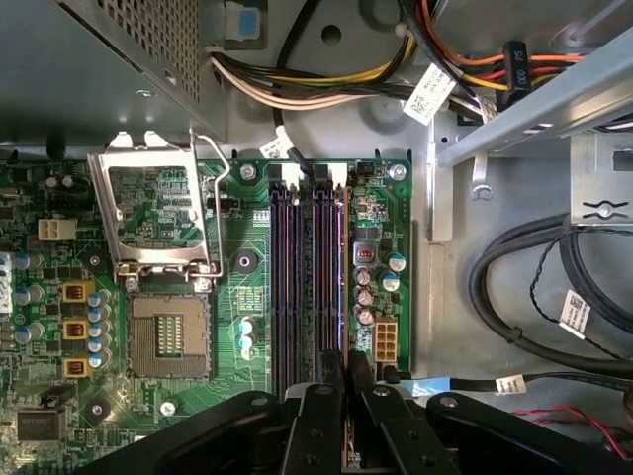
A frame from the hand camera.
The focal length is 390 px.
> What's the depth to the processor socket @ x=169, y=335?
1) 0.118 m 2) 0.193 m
2) 0.193 m
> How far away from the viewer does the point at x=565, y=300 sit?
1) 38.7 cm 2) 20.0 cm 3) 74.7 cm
2) 20.0 cm
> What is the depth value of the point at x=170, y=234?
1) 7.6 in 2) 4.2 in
1) 7.6 in
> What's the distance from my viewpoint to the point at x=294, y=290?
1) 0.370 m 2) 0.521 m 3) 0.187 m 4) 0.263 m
3) 0.187 m
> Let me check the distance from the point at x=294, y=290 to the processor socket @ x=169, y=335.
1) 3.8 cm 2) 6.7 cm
2) 6.7 cm
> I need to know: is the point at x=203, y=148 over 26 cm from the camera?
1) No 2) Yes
1) No
